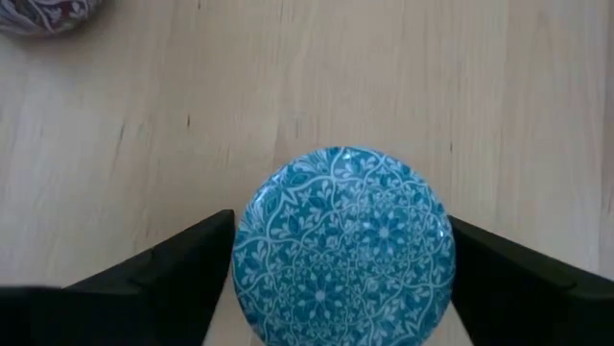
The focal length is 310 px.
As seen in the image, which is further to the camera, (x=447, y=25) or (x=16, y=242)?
(x=447, y=25)

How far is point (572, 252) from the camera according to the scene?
128 mm

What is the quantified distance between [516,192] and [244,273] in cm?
11.6

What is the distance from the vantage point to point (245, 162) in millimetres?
120

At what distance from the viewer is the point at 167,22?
0.398 ft

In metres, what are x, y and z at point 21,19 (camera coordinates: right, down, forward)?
(-0.088, -0.047, 0.096)

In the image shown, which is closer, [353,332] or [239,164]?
[353,332]

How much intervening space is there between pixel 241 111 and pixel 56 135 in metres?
0.069

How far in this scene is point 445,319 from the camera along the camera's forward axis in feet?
0.398

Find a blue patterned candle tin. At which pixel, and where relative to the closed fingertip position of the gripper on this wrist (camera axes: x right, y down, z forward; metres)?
[342,244], offset (-0.001, 0.000, -0.030)

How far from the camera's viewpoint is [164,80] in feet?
0.392

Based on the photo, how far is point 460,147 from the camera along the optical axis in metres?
0.128

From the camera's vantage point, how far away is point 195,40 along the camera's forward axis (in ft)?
0.399

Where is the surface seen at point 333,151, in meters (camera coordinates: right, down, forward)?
(0.008, -0.005, 0.084)

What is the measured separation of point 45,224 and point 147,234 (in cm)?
3.6

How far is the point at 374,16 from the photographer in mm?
129

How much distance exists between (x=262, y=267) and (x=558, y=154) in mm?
134

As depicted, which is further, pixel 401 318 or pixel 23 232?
pixel 23 232
